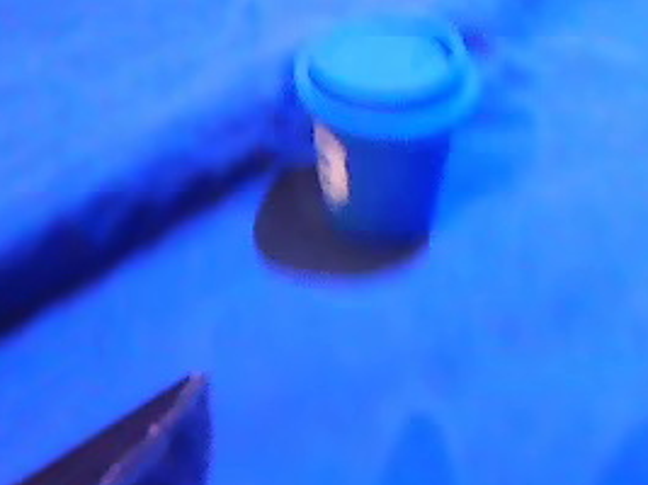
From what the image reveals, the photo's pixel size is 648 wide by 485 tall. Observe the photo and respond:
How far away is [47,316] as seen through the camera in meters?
0.219

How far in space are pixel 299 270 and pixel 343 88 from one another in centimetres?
4.2

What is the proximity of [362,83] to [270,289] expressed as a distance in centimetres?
4.7

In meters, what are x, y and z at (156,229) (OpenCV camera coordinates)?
(-0.035, -0.003, 0.232)

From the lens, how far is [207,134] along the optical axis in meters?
0.231

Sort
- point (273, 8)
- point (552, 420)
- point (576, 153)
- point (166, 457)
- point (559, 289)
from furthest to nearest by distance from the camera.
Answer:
point (273, 8), point (576, 153), point (559, 289), point (552, 420), point (166, 457)

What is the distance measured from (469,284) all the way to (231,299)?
4.8cm

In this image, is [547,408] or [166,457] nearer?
[166,457]

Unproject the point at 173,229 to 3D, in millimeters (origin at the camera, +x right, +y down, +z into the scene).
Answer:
(-32, -3, 235)

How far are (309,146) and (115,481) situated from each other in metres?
0.150

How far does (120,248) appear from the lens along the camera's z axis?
228mm

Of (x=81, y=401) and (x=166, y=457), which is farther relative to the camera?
(x=81, y=401)

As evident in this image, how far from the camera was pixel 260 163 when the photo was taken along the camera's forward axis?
0.243m

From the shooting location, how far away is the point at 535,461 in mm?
197

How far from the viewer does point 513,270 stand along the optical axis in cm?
22.8

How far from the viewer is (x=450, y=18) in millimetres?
269

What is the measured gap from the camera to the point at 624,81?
0.273 m

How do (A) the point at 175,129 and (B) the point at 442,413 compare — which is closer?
(B) the point at 442,413

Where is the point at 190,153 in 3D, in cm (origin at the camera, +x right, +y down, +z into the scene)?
(-2.8, -1.8, 22.9)

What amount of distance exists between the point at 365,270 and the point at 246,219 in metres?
0.029

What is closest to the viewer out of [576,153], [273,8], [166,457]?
[166,457]

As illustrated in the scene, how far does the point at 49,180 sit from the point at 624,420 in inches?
4.69

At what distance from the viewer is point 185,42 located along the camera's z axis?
10.60 inches
